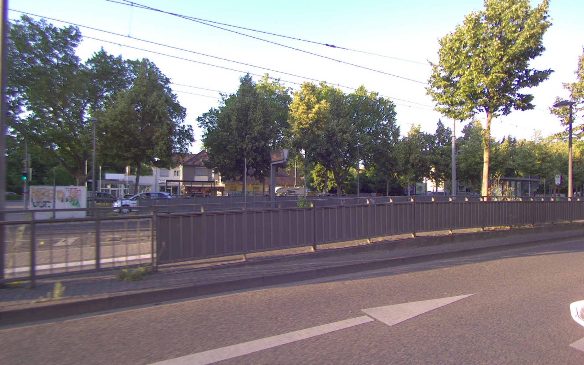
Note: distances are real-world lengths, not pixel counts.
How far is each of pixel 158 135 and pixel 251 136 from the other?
28.5 ft

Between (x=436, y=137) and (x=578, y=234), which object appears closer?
(x=578, y=234)

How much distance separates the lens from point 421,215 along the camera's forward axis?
745 cm

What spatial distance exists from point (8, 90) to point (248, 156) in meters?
21.2

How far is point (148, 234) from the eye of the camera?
8274 millimetres

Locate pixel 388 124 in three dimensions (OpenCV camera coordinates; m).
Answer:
(12.49, -7.20, 39.08)

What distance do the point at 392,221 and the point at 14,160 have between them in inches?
4024

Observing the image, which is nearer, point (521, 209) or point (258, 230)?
point (258, 230)

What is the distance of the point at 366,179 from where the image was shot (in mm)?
66561

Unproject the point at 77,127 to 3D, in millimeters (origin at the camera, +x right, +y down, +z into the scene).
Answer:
(-20056, -4946, 28259)

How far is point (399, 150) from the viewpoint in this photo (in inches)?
932

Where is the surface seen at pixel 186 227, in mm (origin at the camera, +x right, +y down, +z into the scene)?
(-1680, 694, 4794)

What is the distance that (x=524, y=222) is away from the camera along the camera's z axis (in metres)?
9.72

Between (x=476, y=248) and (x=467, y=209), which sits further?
(x=467, y=209)

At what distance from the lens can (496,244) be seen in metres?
7.69

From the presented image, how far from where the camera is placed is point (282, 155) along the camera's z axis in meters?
17.5

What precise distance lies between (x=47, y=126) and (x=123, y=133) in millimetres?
7438

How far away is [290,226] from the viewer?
5.64m

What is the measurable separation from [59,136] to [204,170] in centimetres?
2895

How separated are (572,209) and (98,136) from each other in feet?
95.6

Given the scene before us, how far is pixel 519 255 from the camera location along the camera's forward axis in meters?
6.61

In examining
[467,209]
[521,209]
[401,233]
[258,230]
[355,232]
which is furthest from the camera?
[521,209]

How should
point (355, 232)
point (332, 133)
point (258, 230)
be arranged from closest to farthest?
point (258, 230), point (355, 232), point (332, 133)
